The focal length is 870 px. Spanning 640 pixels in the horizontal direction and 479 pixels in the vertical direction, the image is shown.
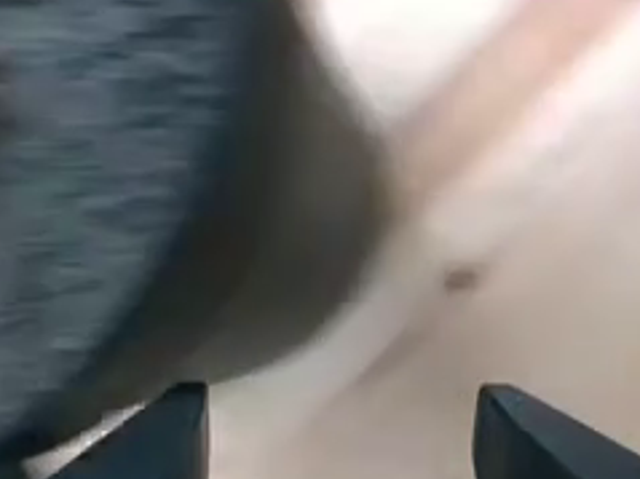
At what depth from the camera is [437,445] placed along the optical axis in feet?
0.583

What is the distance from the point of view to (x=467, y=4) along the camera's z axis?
0.194m

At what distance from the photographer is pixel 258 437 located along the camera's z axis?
195 mm

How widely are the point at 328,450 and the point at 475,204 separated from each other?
62 millimetres

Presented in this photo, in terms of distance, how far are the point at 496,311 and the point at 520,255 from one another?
1.2cm

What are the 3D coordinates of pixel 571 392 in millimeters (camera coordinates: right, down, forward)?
(48, 30, 169)

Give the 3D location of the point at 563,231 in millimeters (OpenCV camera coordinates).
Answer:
(48, -1, 176)

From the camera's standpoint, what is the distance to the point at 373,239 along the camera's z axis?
0.193 m

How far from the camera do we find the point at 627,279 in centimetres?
16.9

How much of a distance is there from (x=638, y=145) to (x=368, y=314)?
0.064 m

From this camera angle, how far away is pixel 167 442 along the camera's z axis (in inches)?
3.36

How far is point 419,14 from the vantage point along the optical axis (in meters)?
0.198

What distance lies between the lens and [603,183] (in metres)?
0.174

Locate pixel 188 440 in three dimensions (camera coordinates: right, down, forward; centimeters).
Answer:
(-1.3, 2.1, 8.7)

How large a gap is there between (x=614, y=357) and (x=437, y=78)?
70 mm

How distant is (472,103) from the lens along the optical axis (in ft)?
0.619

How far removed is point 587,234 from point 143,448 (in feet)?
0.380
